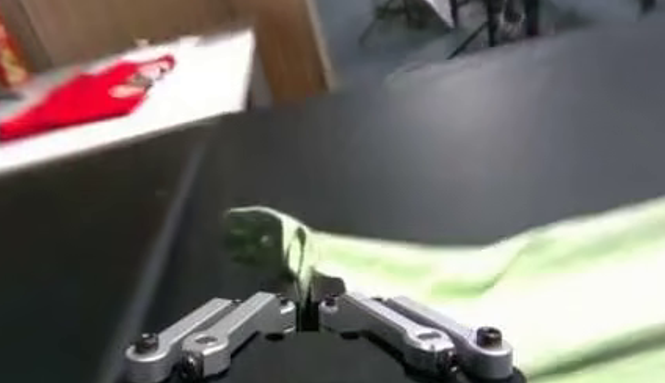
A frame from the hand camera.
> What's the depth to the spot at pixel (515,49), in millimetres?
594 mm
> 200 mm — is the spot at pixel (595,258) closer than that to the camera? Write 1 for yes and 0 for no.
0
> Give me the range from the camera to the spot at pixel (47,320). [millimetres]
374 mm
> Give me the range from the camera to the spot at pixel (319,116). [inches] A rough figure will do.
22 in
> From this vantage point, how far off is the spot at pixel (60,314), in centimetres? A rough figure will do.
38 cm
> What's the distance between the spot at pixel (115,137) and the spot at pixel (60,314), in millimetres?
352 mm
